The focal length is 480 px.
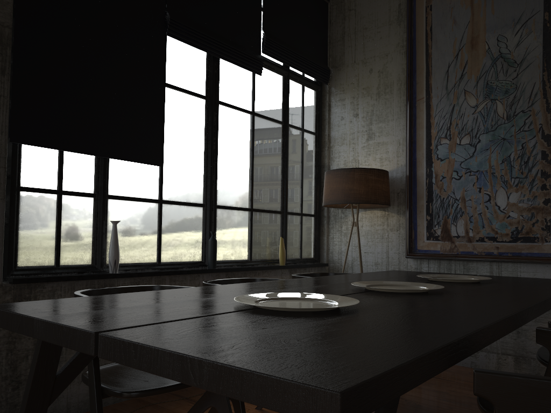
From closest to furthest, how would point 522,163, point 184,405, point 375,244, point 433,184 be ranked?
point 184,405
point 522,163
point 433,184
point 375,244

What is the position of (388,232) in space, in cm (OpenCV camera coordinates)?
(132, 12, 554)

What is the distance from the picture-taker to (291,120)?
5.65m

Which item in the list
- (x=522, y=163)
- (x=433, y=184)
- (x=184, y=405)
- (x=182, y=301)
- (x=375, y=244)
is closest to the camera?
(x=182, y=301)

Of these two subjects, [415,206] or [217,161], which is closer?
[217,161]

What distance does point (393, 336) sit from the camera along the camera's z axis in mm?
1378

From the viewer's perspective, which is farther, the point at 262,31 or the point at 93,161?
the point at 262,31

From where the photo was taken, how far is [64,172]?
3.48 m

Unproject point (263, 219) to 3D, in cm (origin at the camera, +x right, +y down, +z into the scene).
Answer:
(-13, -2, 523)

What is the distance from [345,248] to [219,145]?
2.14 m

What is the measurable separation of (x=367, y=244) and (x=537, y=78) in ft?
8.07

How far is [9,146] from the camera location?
10.4 feet

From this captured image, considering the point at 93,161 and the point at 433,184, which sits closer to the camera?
the point at 93,161

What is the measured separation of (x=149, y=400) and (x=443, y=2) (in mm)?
4943

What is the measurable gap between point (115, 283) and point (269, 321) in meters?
2.41

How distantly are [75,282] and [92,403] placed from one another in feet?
4.81

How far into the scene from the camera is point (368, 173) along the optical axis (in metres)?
5.03

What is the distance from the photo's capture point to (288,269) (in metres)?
5.41

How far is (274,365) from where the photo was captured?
3.39 ft

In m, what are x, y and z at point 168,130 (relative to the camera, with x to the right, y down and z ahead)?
(-0.95, -0.81, 4.22)

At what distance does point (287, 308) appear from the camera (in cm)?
178

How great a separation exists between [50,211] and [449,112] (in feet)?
13.2

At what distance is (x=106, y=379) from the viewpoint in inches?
91.2
